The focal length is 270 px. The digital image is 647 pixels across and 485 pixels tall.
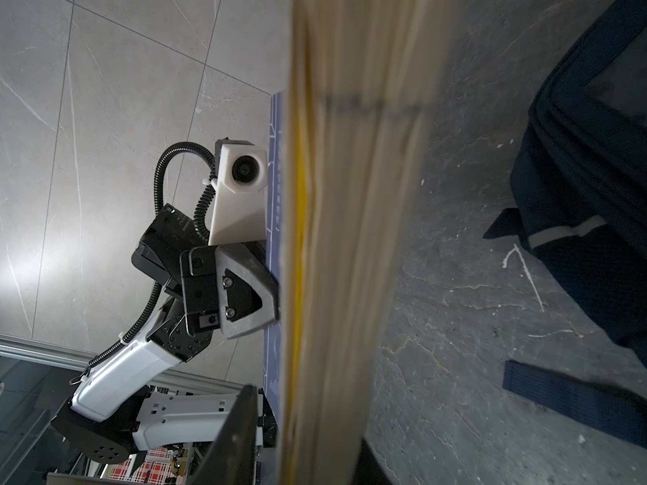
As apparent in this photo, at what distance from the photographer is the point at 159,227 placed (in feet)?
0.809

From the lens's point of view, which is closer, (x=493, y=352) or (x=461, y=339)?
(x=493, y=352)

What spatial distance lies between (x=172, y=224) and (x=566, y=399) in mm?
360

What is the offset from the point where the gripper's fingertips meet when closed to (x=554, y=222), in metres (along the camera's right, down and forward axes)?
(0.189, -0.065, 0.141)

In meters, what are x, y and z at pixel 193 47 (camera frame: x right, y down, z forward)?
(-0.266, -0.372, 0.526)

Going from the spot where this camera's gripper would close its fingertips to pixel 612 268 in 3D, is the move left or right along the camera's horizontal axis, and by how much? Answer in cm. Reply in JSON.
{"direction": "right", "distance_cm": 19.6}

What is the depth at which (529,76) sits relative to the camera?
355 mm

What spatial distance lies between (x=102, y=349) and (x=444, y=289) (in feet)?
2.655

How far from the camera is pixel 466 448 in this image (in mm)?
293

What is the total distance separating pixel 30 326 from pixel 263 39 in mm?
841

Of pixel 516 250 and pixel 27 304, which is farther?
pixel 27 304

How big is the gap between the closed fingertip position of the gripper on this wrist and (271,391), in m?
0.086

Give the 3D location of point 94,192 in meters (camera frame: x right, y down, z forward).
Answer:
(-0.511, -0.105, 0.547)

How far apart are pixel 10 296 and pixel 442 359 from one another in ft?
2.992

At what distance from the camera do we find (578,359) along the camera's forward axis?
239 mm

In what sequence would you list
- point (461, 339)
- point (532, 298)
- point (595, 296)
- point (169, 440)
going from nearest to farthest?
point (595, 296) < point (532, 298) < point (461, 339) < point (169, 440)

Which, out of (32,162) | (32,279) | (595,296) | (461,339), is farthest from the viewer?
(32,279)

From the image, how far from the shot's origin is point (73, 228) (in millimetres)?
555

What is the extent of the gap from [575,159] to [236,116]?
1.827 feet

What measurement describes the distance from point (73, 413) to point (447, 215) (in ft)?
1.864

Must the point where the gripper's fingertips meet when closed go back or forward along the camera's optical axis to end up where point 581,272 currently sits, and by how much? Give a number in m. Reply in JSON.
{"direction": "forward", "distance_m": 0.117}

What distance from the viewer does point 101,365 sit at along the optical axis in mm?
313

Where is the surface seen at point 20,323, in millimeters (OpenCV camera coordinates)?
(-746, 186, 580)

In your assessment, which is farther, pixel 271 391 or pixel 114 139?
pixel 114 139

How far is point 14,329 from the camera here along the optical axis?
58.1 cm

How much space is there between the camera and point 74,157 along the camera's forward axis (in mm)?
520

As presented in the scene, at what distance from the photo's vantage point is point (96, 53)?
484 millimetres
